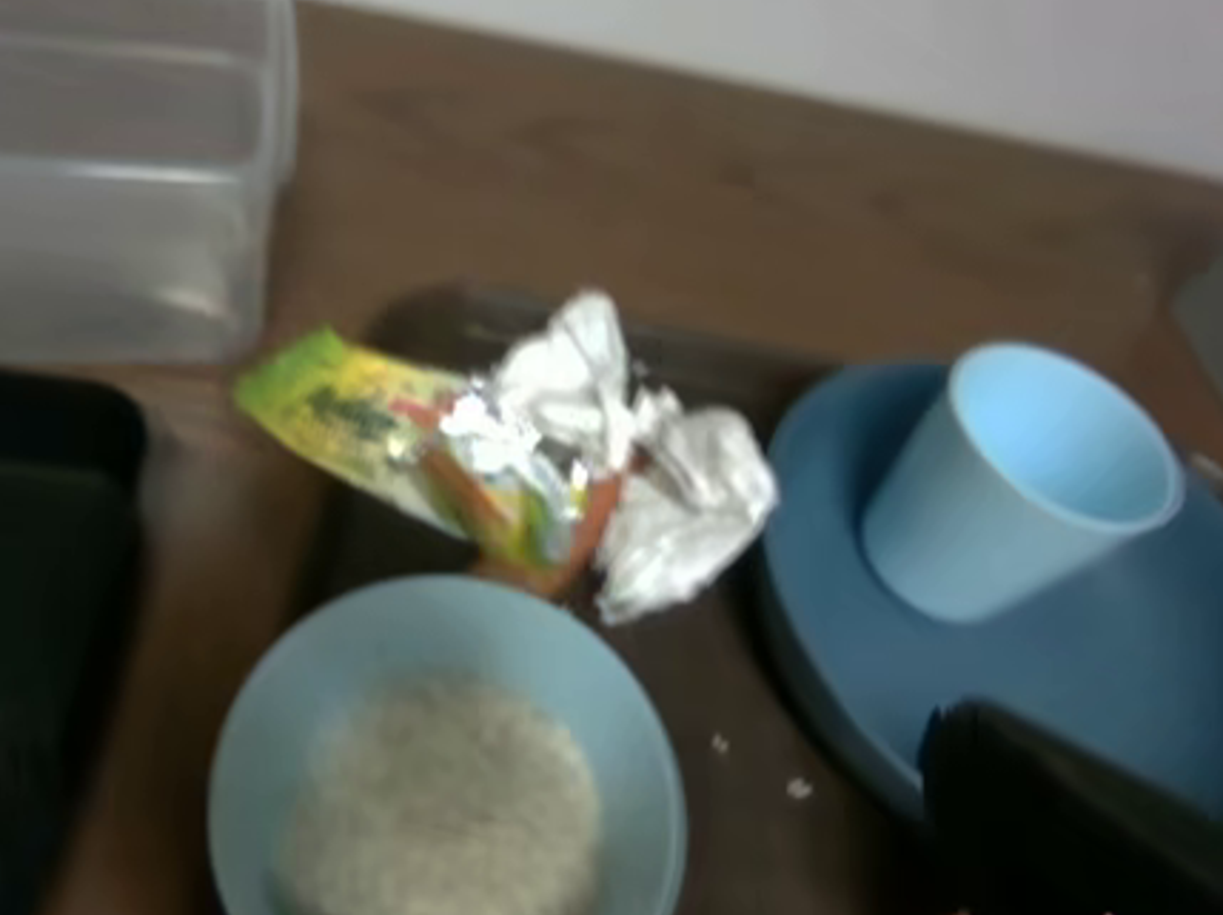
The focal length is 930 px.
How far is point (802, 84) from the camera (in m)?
0.580
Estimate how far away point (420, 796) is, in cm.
26.2
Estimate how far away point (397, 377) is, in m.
0.339
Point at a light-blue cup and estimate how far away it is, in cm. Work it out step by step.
Position in the image: (1027, 523)
Edge pixels: (950, 375), (1060, 578)
Size in pixels = √((1060 − 950)² + (578 − 375)²) = 231 px
Real size ≈ 7.6 cm
Depth = focal length × real size ÷ size in pixels = 930 × 7.6 ÷ 231 = 30.6 cm
